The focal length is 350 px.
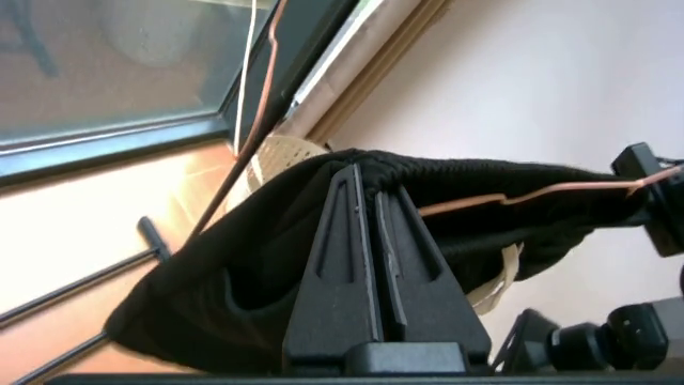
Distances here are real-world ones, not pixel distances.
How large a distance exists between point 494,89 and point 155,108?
128.8 centimetres

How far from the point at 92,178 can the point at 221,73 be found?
59.3 cm

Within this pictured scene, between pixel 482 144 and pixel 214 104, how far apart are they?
1.14 metres

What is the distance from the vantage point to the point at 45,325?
883 mm

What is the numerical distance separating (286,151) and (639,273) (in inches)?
53.18

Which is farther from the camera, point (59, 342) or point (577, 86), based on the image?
point (577, 86)

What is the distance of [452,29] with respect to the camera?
1.38 m

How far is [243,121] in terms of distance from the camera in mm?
1519

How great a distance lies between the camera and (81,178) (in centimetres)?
112.4

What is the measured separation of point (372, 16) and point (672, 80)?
3.152 ft

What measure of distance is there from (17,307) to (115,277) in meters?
0.22

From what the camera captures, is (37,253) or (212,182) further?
(212,182)

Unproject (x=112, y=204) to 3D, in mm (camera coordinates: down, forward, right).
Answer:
(37, 1138, -743)

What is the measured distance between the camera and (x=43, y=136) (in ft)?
3.44

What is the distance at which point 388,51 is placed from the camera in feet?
4.46

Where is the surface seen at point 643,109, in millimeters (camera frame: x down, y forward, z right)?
(-268, 1102, 975)

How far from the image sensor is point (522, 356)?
1.724 feet

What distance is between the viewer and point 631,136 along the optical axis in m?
1.13

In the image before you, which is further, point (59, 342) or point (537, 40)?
point (537, 40)

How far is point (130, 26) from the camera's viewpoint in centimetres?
93.5

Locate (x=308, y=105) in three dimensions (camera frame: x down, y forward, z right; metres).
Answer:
(-0.375, 1.485, -0.130)
